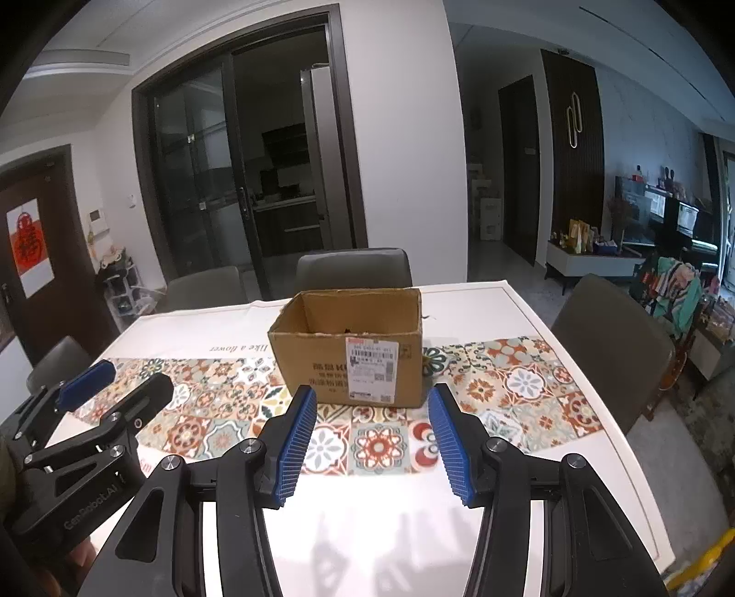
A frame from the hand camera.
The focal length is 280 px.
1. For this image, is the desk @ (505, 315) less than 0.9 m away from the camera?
yes
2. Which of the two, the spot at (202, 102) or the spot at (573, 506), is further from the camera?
spot at (202, 102)
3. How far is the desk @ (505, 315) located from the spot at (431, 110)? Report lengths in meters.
1.207
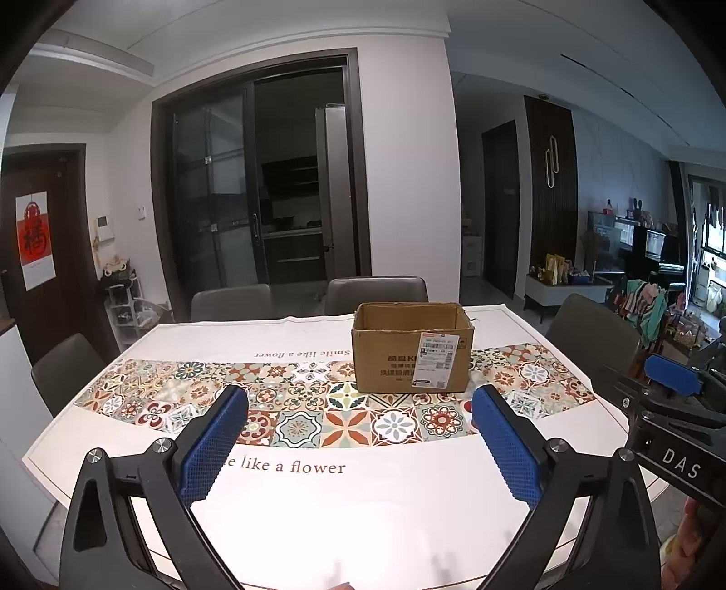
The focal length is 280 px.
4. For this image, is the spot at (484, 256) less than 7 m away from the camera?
yes
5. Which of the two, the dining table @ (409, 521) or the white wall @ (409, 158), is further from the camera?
white wall
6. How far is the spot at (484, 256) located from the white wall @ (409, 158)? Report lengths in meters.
2.622
